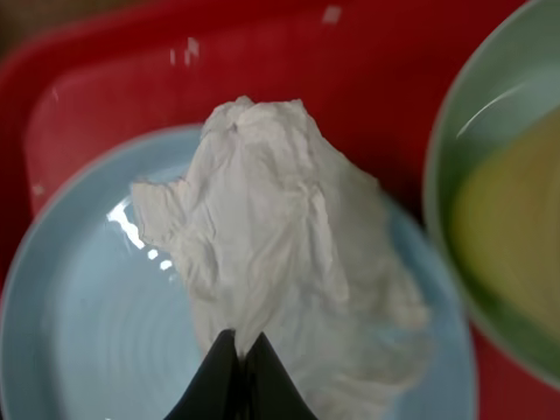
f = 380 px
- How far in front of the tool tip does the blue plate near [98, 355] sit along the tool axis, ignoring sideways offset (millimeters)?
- About 40mm.
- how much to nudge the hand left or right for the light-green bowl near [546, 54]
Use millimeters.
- Right by 100mm.
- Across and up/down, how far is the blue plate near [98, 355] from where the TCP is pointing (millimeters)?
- Left by 57mm, then down by 44mm.
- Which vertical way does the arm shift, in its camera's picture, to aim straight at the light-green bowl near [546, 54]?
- Up.
